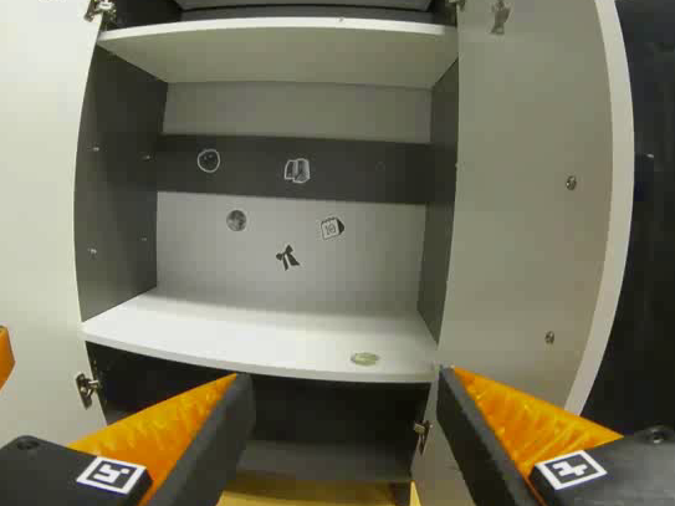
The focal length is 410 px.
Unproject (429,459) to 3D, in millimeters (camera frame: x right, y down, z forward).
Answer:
(102, 273, 395)

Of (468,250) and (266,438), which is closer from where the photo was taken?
(468,250)

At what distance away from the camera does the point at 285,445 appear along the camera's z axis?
0.53 meters

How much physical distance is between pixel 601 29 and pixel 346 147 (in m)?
0.57

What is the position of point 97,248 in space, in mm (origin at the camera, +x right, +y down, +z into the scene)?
(-351, 3, 511)

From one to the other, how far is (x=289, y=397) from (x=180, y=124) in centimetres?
60.4

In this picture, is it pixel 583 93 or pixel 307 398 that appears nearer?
pixel 583 93

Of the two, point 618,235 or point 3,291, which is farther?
point 3,291

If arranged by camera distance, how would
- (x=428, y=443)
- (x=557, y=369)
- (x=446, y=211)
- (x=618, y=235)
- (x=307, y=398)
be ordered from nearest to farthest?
(x=618, y=235), (x=557, y=369), (x=428, y=443), (x=446, y=211), (x=307, y=398)

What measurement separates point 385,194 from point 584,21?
21.89 inches

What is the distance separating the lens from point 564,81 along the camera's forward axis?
0.583 ft

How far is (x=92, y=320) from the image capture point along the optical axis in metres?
0.50

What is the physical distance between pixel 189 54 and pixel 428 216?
484mm

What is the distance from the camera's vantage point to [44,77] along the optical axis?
30.6 centimetres

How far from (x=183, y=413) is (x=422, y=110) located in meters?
0.68

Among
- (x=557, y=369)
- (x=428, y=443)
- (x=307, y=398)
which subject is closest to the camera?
(x=557, y=369)

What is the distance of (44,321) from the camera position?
14.59 inches

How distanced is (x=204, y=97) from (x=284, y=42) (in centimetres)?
28.9

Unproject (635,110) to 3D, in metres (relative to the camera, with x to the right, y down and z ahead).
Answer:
(0.839, -0.415, 0.815)

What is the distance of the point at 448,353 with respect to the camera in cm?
39.9

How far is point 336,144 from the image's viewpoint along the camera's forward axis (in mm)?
683

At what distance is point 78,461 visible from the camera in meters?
0.07

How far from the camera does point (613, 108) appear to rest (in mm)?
139
